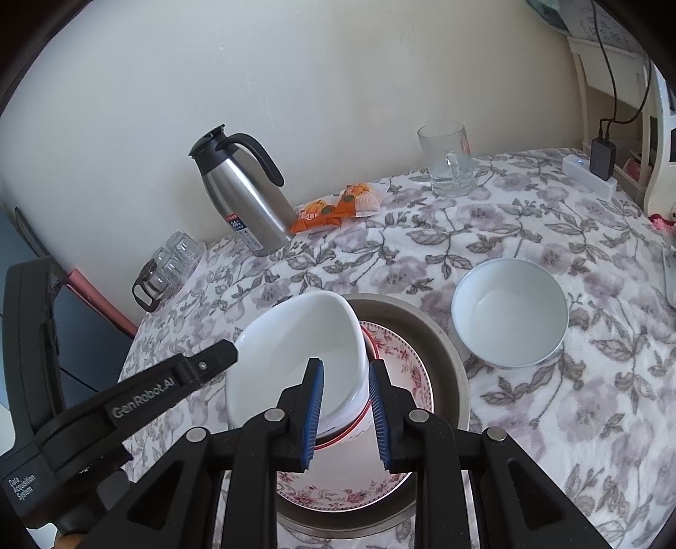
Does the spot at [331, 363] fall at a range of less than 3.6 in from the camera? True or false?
False.
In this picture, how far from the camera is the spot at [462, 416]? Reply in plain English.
The photo places the spot at [462, 416] at a depth of 6.2 in.
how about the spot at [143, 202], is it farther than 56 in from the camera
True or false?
False.
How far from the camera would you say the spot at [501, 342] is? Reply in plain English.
The depth of the spot at [501, 342] is 8.3 in.
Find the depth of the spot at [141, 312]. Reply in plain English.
The distance from the camera to the spot at [141, 312] is 45.7 in.
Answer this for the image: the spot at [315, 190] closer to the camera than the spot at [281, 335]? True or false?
False.
